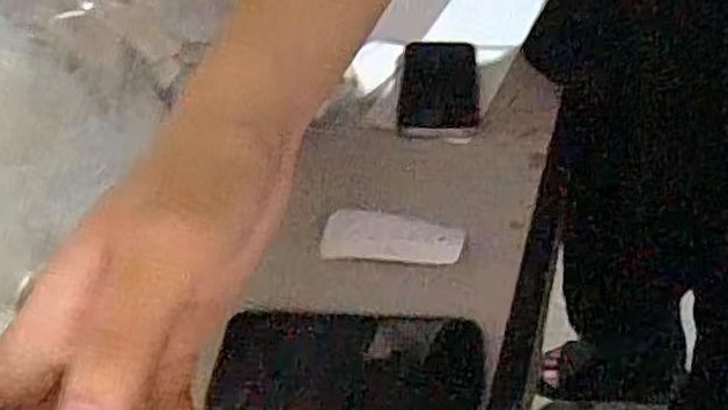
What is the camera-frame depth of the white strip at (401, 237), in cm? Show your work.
Edge pixels: (321, 234), (465, 242)
Actual size across the line of sight ≈ 10.7 cm
Size in pixels = √((465 − 321)² + (242 − 234)²) = 144 px
Focal length ≈ 770 px
Depth = focal length × actual size ÷ size in pixels = 770 × 10.7 ÷ 144 = 57.2 cm
